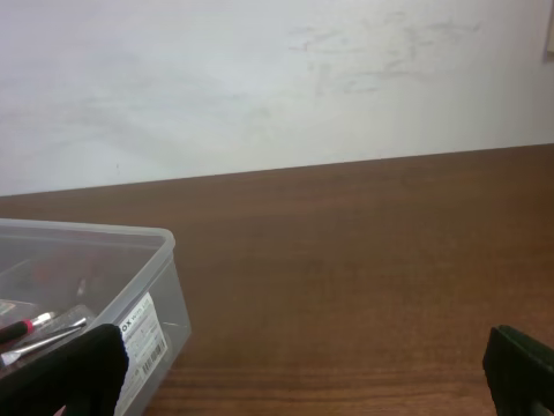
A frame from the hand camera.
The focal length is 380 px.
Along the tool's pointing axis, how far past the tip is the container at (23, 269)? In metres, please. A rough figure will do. 0.23 m
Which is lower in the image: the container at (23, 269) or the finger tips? the finger tips
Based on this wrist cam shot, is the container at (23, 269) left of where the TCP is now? yes
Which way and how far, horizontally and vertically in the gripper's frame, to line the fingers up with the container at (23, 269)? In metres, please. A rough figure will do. 0.27 m to the left, then 0.13 m down
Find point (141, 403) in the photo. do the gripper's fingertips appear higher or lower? higher
